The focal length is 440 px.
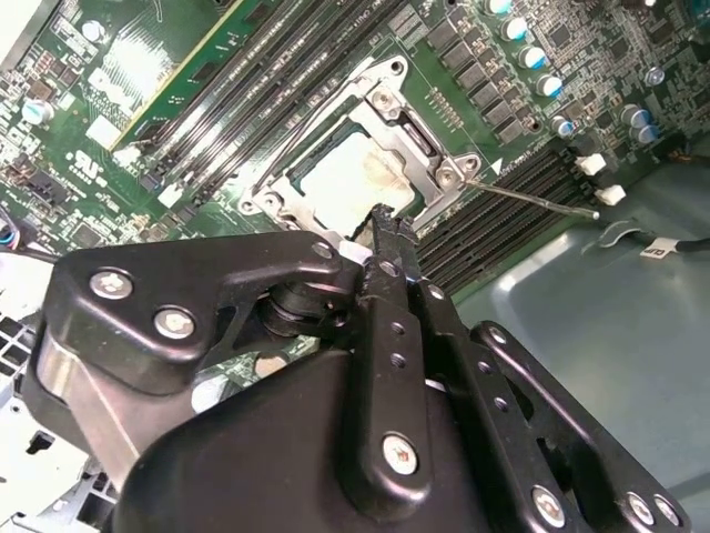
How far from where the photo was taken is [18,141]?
0.650 ft

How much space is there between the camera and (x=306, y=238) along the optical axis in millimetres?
115

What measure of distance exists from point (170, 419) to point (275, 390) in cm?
1.6

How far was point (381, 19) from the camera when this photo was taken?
0.176m

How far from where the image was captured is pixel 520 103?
0.634 ft

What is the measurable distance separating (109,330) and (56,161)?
0.183 metres

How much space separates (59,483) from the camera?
0.194 meters

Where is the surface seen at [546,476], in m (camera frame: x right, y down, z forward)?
(0.031, 0.034, 0.071)

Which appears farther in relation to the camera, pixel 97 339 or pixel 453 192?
pixel 453 192

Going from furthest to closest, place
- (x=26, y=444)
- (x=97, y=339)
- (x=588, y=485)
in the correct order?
(x=26, y=444) → (x=588, y=485) → (x=97, y=339)

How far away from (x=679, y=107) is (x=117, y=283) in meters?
0.236

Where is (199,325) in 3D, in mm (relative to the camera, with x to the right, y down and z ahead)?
(-25, 10, 71)

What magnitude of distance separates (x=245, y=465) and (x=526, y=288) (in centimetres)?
20.0

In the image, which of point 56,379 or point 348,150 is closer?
point 56,379

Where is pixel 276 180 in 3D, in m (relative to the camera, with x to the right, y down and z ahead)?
(-0.035, -0.039, 0.204)

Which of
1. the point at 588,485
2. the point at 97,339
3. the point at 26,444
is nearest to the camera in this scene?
the point at 97,339

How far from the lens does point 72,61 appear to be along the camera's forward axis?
18.2 cm

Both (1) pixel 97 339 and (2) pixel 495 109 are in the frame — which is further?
(2) pixel 495 109

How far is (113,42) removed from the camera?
17.8cm

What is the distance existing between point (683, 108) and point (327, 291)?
19.5 cm

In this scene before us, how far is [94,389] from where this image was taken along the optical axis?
0.212 ft

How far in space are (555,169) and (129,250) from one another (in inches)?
7.46

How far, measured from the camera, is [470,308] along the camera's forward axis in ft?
0.789
